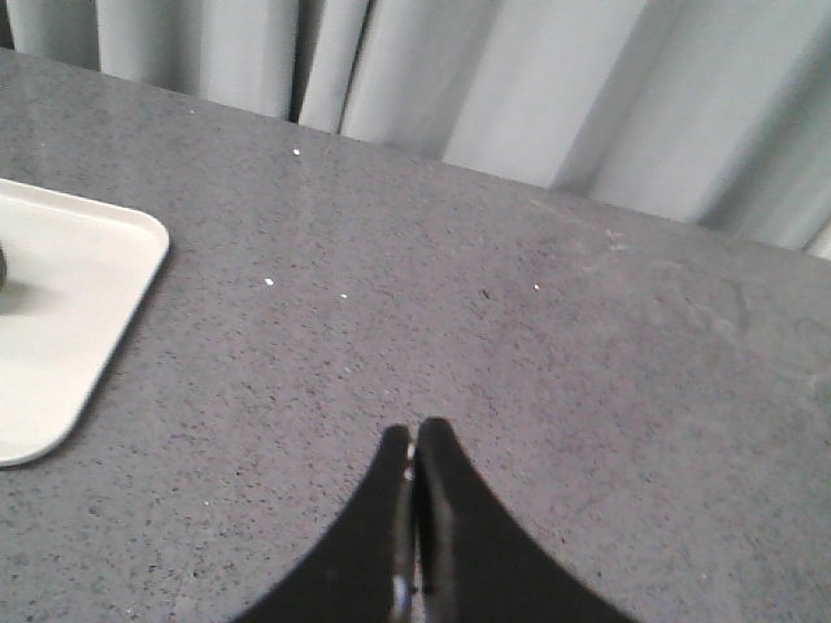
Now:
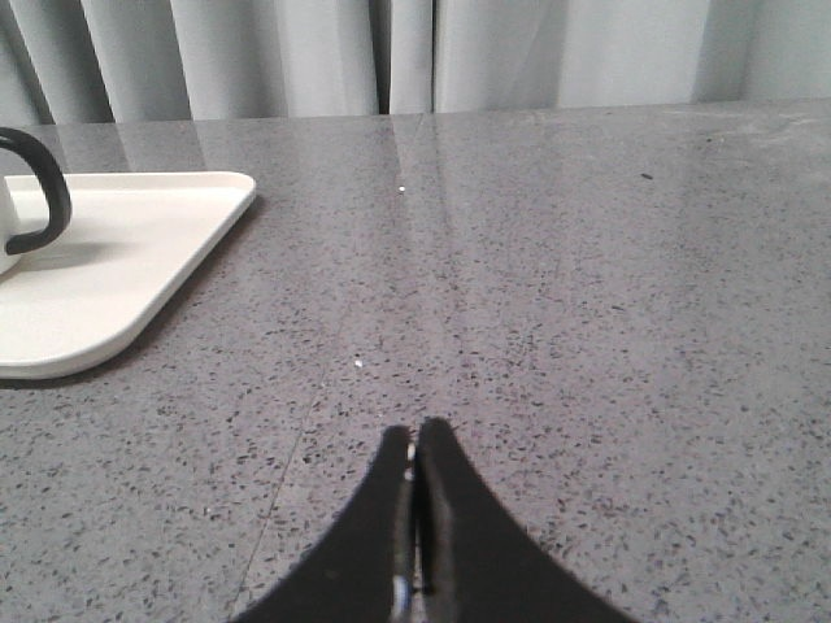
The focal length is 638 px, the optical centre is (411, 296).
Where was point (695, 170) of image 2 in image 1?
[521, 294]
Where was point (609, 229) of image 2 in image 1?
[442, 356]
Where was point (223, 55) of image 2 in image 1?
[147, 22]
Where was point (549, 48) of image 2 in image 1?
[454, 106]
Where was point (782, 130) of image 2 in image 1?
[598, 254]
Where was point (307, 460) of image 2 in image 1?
[196, 573]
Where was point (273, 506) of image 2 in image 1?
[172, 612]
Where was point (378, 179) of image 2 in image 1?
[278, 237]
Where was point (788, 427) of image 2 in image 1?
hidden
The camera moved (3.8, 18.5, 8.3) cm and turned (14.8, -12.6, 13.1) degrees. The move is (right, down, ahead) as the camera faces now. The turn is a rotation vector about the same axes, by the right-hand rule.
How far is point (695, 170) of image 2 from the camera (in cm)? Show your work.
Match in image 1: (521, 294)
Lens distortion: small
With the camera's turn undone = (521, 294) rotated by (-14.8, 12.6, -13.1) degrees = (695, 422)
Parallax in y = 422 - 170 = 252 px
Pixels from centre = 422 - 296 = 126 px
Depth = (focal length · move down - pixels from centre · move ahead) / parallax = (638 · 18.5 - 126 · 8.3) / 252 = (11803 - 1045.8) / 252 = 10757.2 / 252 = 42.7 cm
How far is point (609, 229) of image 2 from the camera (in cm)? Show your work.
Match in image 1: (442, 356)
Lens distortion: small
With the camera's turn undone = (442, 356) rotated by (-14.8, 12.6, -13.1) degrees = (627, 509)
Parallax in y = 509 - 229 = 280 px
Pixels from centre = 509 - 296 = 213 px
Depth = (focal length · move down - pixels from centre · move ahead) / parallax = (638 · 18.5 - 213 · 8.3) / 280 = (11803 - 1767.9) / 280 = 10035.1 / 280 = 35.8 cm
